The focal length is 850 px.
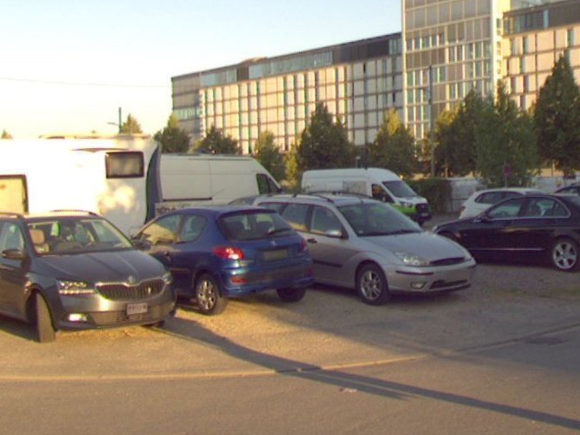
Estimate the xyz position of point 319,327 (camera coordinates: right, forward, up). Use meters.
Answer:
(0.37, 10.39, -1.31)

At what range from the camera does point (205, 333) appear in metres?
10.2

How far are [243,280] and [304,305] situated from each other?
1157 mm

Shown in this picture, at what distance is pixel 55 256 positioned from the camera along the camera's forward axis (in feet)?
33.2

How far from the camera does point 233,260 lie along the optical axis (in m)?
11.3

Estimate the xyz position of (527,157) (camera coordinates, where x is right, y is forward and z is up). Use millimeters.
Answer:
(12708, 45361, 3142)

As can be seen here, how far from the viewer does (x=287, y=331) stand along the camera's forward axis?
10097 mm

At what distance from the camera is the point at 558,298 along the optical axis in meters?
12.4

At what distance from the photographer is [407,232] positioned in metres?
12.8

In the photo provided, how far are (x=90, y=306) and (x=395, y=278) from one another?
4345mm

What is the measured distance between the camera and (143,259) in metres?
10.6

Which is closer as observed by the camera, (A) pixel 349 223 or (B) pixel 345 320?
(B) pixel 345 320

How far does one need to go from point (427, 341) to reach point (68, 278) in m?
4.02

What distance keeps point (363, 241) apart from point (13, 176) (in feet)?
20.1

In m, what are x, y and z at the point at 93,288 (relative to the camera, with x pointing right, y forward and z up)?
(-2.16, 9.50, -0.76)

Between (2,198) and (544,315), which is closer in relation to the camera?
(544,315)

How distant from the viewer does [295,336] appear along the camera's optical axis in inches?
393

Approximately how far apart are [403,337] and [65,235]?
436 cm

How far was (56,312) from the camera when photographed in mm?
9749

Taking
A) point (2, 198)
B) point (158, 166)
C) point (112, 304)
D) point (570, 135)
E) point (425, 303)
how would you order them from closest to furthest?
point (112, 304), point (425, 303), point (2, 198), point (158, 166), point (570, 135)

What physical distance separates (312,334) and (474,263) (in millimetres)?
3475

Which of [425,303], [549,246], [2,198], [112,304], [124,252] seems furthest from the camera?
[549,246]

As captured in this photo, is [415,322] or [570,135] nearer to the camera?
[415,322]
